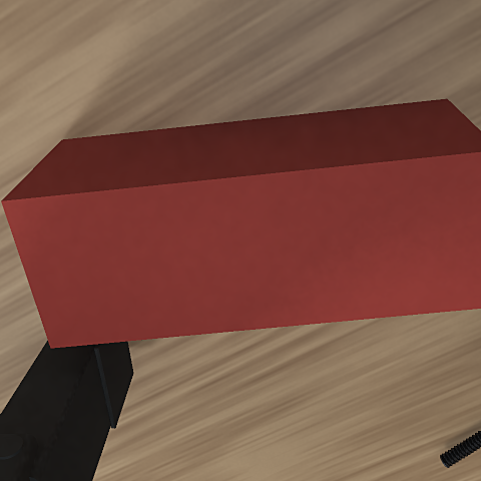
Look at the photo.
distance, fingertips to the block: 4.9 cm
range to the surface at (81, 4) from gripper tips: 8.5 cm
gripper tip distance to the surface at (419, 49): 6.6 cm
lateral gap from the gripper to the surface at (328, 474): right by 0.6 cm
